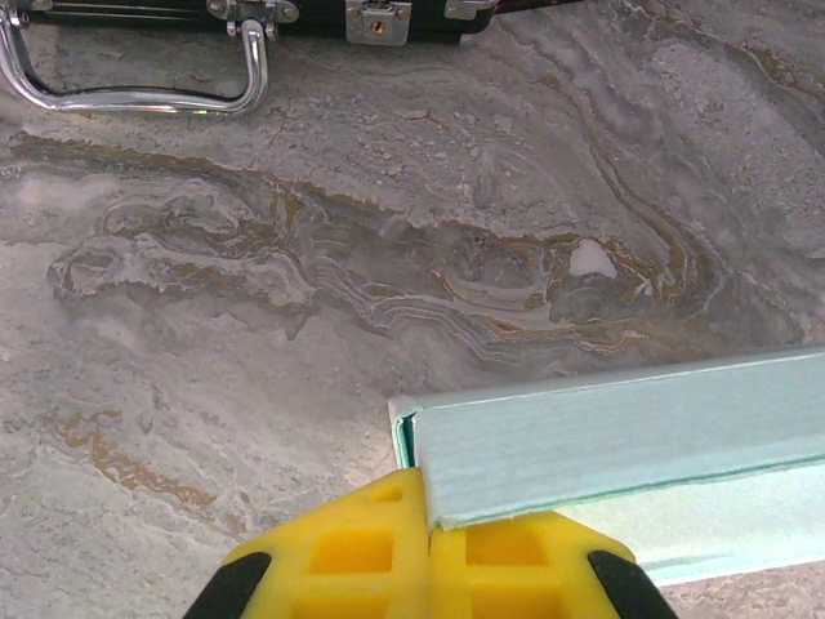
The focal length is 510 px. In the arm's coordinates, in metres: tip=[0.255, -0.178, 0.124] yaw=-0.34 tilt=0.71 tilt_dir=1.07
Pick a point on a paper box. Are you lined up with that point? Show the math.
Paper box: pixel (619, 437)
Where the gripper would land if lowered straight down: (387, 469)
Offset right in the picture ≈ 0.033 m
Offset up in the picture ≈ 0.012 m
Picture right, in the arm's axes = (cos(yaw), sin(yaw)) = (cos(-0.34), sin(-0.34)) = (0.943, -0.333)
Picture up, in the arm's axes = (-sin(yaw), cos(yaw)) = (0.333, 0.943)
Move = offset right × picture right + offset up × picture up = 0.033 × (0.943, -0.333) + 0.012 × (0.333, 0.943) = (0.035, 0.000) m
Target = tip + move = (0.255, -0.178) + (0.035, 0.000) = (0.290, -0.178) m
Length of the move = √(0.035² + 0.000²) = 0.035 m
Lined up (within 0.02 m)? 0.035 ≥ 0.02, so no
